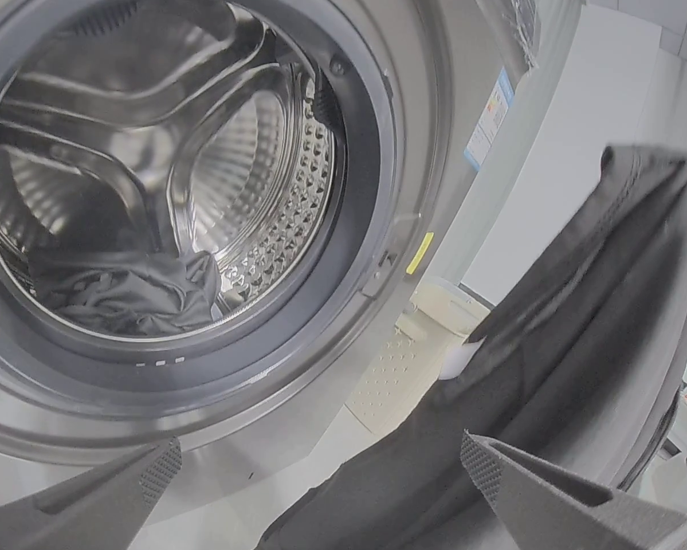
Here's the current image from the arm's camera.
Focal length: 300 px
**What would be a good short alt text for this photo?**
Gripper facing an open washing machine with dark laundry inside.

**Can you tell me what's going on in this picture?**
A gripper's two dark jaws are in front of an open front-loading washing machine with dark fabric in its drum, and more dark fabric hangs at the right.

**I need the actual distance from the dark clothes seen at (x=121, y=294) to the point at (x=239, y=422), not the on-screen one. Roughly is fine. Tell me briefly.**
Around 190 millimeters, point to point.

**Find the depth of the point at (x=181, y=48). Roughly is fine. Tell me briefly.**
Maybe 299 millimeters.

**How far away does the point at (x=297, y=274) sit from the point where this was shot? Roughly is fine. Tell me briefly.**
About 332 millimeters from the camera.

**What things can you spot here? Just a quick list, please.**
Washing machine drum, dark fabric, gripper jaws, yellow label, cream perforated object

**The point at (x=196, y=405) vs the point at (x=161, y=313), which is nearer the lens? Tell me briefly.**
The point at (x=196, y=405), by the look of it.

